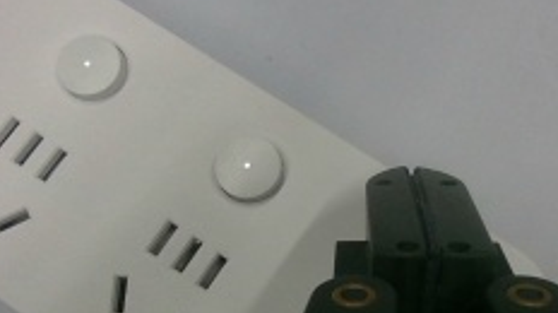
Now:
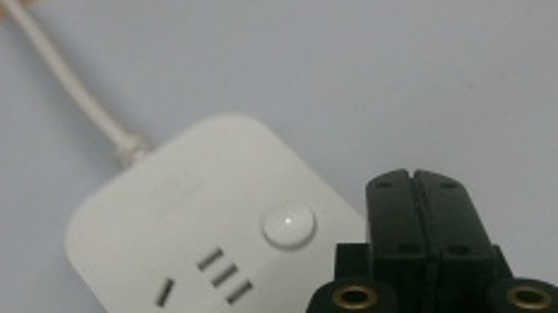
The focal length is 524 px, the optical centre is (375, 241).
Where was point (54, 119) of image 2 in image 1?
out of view
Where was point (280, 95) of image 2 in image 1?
out of view
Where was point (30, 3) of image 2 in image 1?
out of view
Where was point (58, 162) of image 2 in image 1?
out of view
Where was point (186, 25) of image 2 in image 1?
out of view
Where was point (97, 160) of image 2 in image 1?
out of view
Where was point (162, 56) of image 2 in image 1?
out of view
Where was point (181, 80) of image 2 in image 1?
out of view
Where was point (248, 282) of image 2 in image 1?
out of view
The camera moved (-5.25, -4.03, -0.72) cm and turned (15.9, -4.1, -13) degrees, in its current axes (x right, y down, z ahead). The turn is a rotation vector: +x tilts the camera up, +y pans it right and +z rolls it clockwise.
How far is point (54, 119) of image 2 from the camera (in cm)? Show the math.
In image 1: out of view, so can't triangulate
Depth ≈ 19.5 cm
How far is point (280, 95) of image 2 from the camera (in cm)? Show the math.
In image 1: out of view, so can't triangulate
Depth ≈ 20.3 cm
